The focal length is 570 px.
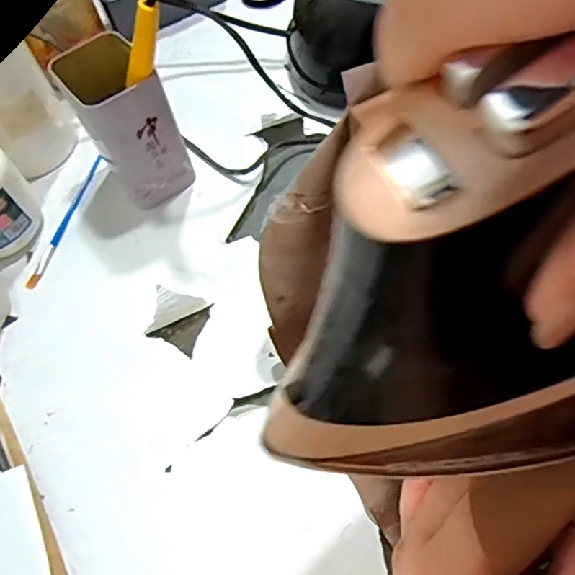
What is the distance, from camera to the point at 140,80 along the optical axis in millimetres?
405

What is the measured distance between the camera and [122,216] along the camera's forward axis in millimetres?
489

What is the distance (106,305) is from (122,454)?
0.120m

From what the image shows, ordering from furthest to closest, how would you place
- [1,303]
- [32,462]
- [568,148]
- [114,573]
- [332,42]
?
[332,42] → [1,303] → [32,462] → [114,573] → [568,148]

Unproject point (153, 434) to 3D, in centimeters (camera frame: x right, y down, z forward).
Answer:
(-9.2, 10.1, 39.4)

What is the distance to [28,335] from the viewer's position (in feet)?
1.453

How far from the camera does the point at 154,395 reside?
16.03 inches

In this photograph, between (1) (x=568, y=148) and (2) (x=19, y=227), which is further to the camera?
(2) (x=19, y=227)

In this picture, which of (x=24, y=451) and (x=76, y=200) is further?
(x=76, y=200)

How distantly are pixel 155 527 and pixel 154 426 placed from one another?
65 mm

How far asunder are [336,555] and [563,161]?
0.306 meters

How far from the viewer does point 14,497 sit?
36.8 centimetres

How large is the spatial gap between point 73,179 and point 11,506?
289 millimetres

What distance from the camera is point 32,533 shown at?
35.7 cm

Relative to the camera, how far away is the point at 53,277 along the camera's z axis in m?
0.464

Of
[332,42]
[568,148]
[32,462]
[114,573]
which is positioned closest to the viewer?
[568,148]

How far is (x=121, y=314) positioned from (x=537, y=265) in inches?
14.53

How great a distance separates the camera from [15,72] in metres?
0.467

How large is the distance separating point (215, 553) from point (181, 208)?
26.8 centimetres

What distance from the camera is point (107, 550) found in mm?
356

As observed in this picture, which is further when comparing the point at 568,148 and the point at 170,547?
the point at 170,547

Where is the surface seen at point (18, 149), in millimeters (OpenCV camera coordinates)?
(-231, -118, 492)

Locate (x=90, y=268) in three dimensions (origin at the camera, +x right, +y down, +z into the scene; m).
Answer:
(-0.160, -0.016, 0.466)
